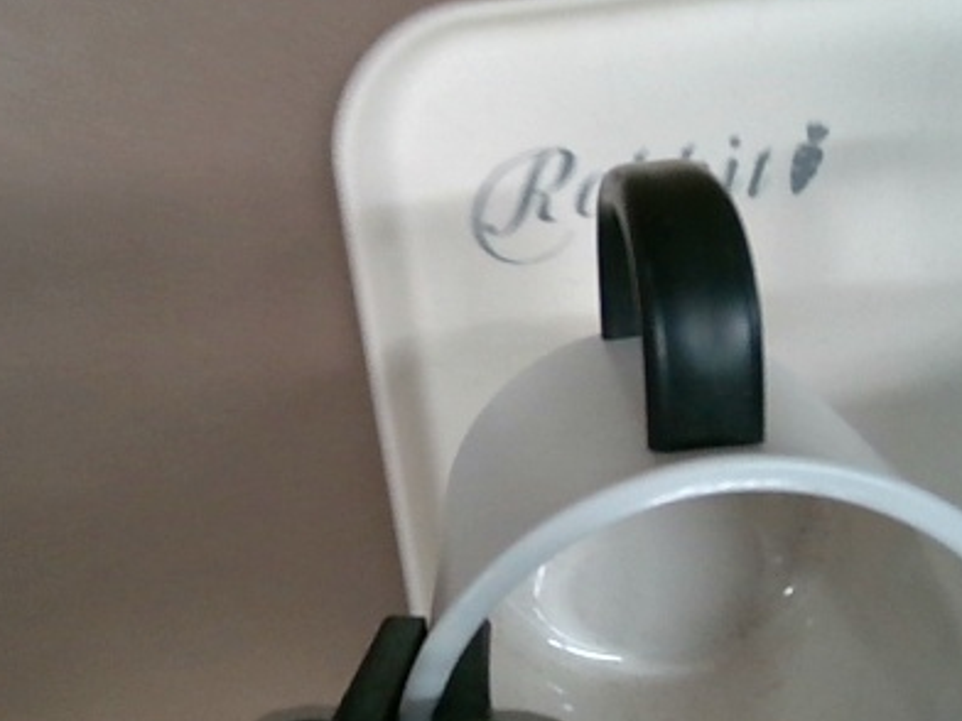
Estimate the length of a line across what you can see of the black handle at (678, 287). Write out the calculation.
Actual size ≈ 4.0 cm
Opposite edges: (669, 163), (690, 446)
Size in the image = √((690 - 669)² + (446 - 163)²) = 284 px
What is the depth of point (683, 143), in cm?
22.6
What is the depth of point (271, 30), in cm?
22.5
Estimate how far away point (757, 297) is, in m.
0.12
